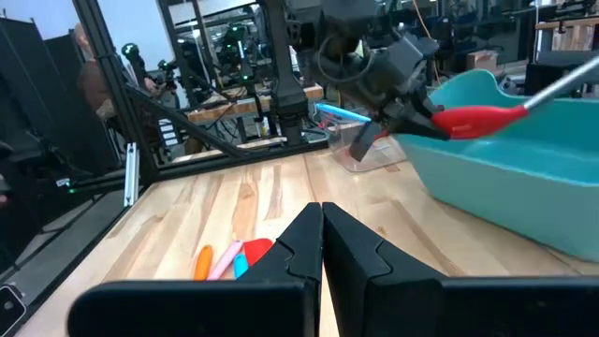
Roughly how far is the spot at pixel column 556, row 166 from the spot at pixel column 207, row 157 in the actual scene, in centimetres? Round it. 68
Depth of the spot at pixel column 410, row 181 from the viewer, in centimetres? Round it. 51
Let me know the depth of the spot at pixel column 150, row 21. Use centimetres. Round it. 295
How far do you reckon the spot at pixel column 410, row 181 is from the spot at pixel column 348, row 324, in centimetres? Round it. 46
